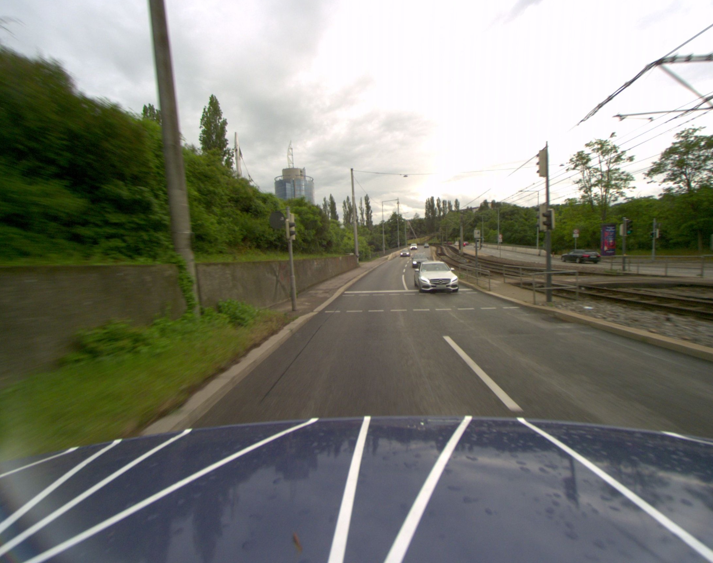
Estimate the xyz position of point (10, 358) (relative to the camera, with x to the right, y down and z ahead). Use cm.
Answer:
(-364, 81, 335)

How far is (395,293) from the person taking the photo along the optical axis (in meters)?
15.2

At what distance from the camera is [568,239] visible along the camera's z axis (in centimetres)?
4036

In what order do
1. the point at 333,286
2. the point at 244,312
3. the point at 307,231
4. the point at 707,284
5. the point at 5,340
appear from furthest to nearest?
the point at 307,231 > the point at 333,286 > the point at 707,284 > the point at 244,312 > the point at 5,340

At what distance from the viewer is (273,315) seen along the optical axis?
8.77 meters

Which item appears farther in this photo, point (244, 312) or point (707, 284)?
point (707, 284)

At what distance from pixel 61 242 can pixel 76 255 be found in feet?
1.61

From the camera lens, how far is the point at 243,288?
8.98m

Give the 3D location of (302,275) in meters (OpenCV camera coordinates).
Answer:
(-2.69, -0.32, 15.18)

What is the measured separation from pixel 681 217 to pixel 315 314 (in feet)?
137

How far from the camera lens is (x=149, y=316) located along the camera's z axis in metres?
5.40

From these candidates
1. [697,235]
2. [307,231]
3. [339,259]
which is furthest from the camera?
[697,235]

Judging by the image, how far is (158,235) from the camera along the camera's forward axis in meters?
7.41

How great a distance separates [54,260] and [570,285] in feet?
57.0

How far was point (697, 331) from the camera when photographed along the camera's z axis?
19.1ft

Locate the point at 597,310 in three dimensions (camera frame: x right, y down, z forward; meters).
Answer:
(7.02, 0.84, 8.47)

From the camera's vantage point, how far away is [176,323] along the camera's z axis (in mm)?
6033

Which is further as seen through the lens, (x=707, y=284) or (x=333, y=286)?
(x=333, y=286)

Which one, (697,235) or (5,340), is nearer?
(5,340)

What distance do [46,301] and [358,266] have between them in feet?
98.3

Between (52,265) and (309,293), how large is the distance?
10.4m

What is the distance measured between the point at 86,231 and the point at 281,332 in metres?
4.43

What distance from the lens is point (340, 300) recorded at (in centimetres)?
1295
